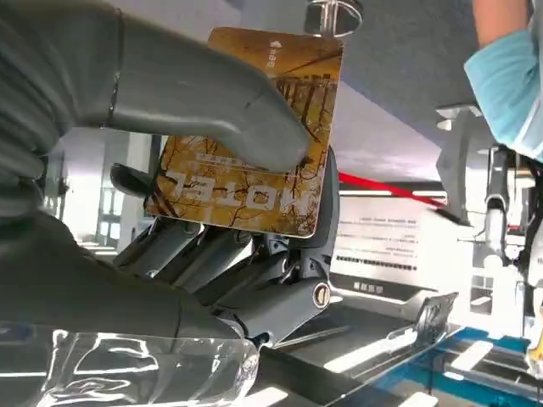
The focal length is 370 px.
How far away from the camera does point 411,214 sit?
6.846 m

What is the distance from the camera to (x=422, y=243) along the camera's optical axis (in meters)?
6.676

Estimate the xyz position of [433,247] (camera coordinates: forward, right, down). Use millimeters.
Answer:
(6564, 2989, 807)

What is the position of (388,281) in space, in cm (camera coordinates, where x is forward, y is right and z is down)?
(688.7, 224.6, 150.7)

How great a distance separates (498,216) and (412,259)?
541.3 centimetres

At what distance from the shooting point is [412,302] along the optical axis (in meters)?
6.573

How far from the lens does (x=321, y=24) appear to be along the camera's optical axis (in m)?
1.933

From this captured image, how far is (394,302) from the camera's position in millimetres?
6768

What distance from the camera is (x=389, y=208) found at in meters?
7.083

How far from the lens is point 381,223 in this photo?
7.122 metres

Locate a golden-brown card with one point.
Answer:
[221, 154]

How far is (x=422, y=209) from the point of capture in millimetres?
6768
